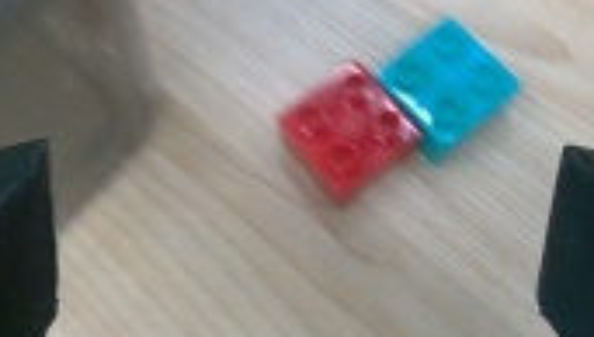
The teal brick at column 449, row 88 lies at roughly 0.23 metres from the camera.
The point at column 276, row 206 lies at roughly 0.24 metres from the camera.
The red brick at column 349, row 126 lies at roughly 0.23 metres from the camera.
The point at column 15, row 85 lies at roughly 0.26 metres from the camera.
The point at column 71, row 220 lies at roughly 0.24 metres from the camera.
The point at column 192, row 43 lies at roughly 0.26 metres from the camera.
